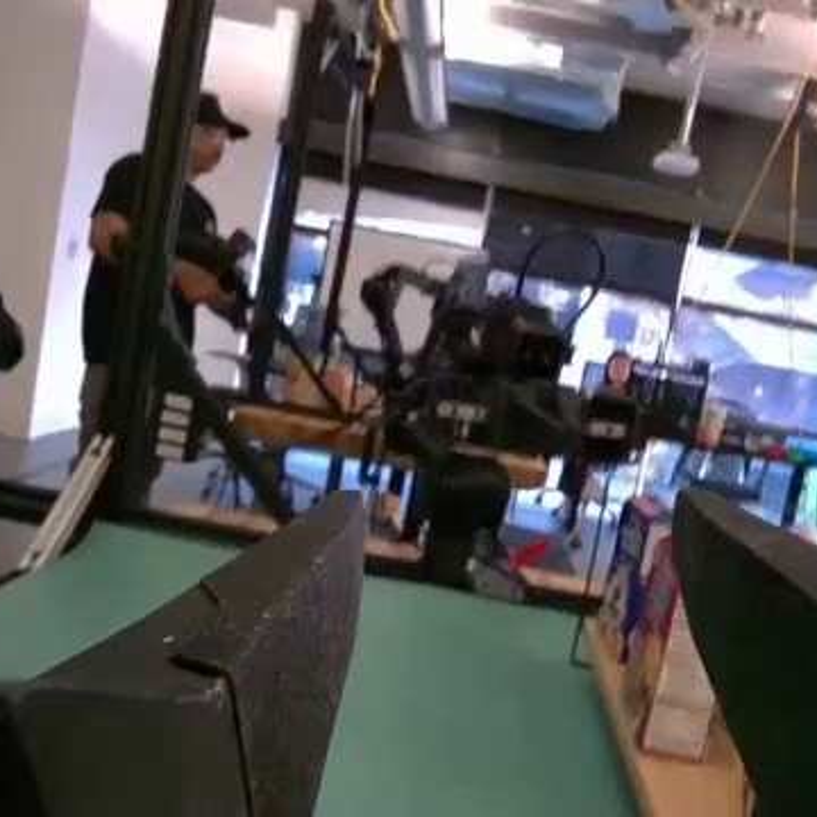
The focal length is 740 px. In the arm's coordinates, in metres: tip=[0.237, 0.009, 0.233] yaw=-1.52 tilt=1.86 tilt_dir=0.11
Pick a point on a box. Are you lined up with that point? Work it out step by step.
Box: pixel (666, 681)
Spot straight below the gripper: below the image
Offset right in the image ≈ 0.145 m
Offset up in the image ≈ 0.332 m
Image right, in the arm's axes = (cos(yaw), sin(yaw)) = (cos(-1.52), sin(-1.52)) = (0.051, -0.999)
Image up, in the arm's axes = (-sin(yaw), cos(yaw)) = (0.999, 0.051)
Move = offset right · image right + offset up · image up = 0.145 · (0.051, -0.999) + 0.332 · (0.999, 0.051) = (0.339, -0.128) m
New position = tip + move = (0.237, 0.009) + (0.339, -0.128) = (0.576, -0.119) m
Length of the move = √(0.339² + (-0.128)²) = 0.362 m
Lined up (within 0.02 m)? 0.362 ≥ 0.02, so no
